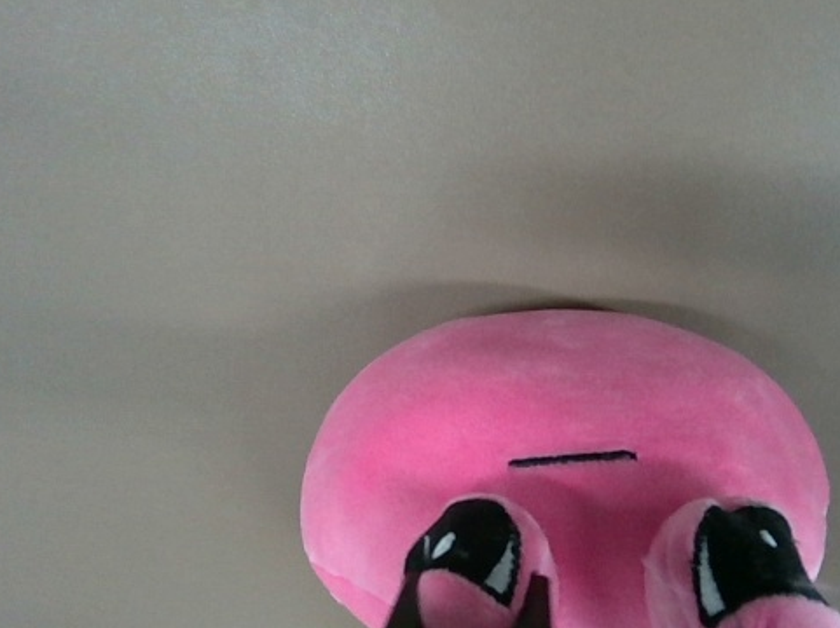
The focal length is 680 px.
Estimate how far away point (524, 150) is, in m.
0.28
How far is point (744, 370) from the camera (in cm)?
22.7
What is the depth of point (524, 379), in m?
0.21
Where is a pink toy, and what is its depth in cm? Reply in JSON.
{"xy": [606, 454], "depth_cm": 19.4}
